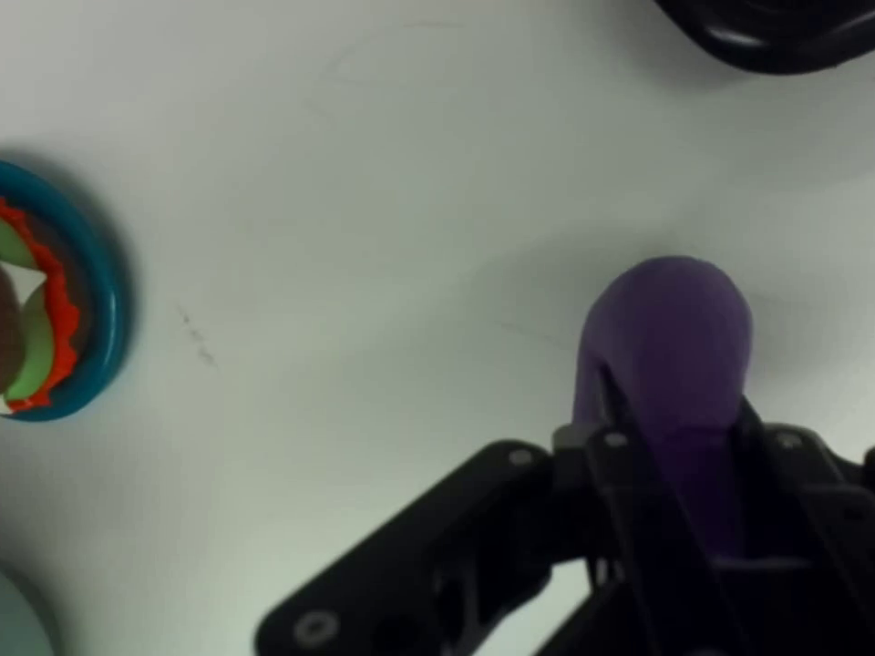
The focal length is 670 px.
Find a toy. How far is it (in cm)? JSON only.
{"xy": [34, 279], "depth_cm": 22.0}
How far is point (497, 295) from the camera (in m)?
0.223
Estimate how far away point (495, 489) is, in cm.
11.1
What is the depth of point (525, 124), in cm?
21.1
